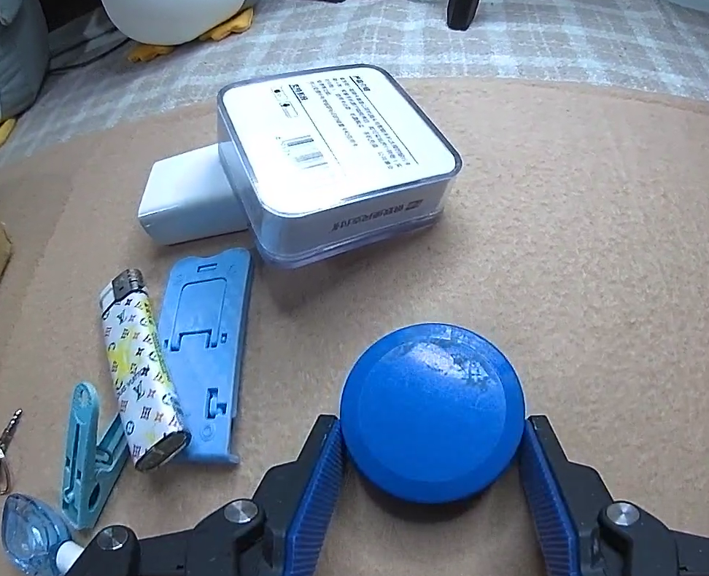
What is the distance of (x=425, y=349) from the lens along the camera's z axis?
0.115 m

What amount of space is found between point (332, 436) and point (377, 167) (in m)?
0.079

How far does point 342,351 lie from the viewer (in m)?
0.143

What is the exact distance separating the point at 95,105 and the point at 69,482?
0.265 meters

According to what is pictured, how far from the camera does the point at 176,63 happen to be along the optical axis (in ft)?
0.888

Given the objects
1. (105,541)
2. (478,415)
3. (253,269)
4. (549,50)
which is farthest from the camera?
(549,50)

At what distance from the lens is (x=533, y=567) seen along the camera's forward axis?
3.92 inches

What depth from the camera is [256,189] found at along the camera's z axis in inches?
4.94

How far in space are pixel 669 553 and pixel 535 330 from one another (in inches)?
3.39

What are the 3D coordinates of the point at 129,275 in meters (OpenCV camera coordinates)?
(-0.090, -0.006, 0.164)

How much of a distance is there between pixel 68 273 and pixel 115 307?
0.204 feet

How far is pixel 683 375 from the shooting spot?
0.114 m

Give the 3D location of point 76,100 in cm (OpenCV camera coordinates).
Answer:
(-23.0, -15.0, 29.1)

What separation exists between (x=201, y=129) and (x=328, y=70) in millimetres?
89

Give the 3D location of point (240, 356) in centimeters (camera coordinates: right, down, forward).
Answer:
(-3.8, 2.2, 14.5)

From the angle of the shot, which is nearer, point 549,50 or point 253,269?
point 253,269

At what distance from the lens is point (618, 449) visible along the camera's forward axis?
0.109 m

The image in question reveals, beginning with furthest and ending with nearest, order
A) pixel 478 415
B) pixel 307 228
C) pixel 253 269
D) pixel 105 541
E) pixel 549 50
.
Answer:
pixel 549 50 → pixel 253 269 → pixel 307 228 → pixel 478 415 → pixel 105 541

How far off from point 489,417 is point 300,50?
23.0 centimetres

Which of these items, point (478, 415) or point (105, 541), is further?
point (478, 415)

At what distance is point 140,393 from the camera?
0.128 metres

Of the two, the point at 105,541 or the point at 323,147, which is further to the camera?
the point at 323,147

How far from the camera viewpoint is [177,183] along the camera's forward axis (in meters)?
0.165
